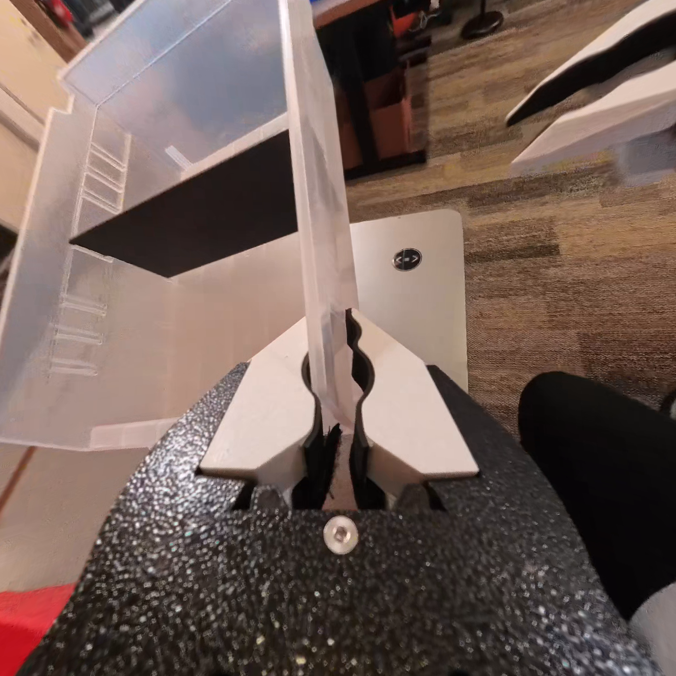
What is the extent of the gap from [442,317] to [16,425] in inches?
13.20

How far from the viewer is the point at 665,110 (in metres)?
0.122

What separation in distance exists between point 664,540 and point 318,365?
0.377 meters

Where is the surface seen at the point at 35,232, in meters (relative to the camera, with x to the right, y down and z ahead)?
(-0.208, -0.072, 0.194)

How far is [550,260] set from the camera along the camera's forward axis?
3.350 ft

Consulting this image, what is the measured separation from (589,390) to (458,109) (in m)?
1.830

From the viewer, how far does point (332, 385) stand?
109 millimetres

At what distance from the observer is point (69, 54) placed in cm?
226.0

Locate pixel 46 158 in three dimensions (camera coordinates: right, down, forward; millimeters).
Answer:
(-214, -131, 208)

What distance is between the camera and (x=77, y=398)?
0.199 metres

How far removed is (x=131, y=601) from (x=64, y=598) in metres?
0.335

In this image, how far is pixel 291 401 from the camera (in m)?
0.081

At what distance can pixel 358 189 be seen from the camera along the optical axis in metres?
1.542

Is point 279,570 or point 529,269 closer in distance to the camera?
point 279,570

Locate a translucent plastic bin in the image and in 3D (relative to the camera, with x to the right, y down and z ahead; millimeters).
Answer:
(175,110), at (-144, -203, 252)

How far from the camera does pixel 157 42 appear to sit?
0.209m

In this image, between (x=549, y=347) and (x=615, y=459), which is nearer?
(x=615, y=459)

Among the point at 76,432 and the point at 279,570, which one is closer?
the point at 279,570
